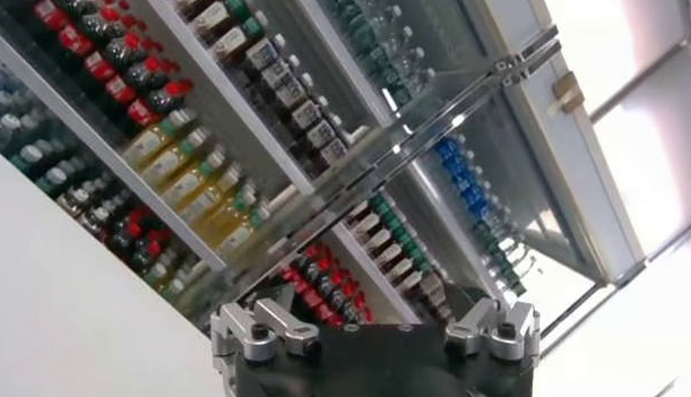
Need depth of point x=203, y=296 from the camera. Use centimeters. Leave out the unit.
108.3
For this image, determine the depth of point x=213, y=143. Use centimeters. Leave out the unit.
120.2
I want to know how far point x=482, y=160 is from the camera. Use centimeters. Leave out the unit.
155.6
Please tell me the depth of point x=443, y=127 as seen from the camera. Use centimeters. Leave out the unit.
110.5
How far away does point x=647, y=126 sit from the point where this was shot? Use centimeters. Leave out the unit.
184.4
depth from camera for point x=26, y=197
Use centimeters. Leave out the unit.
47.7
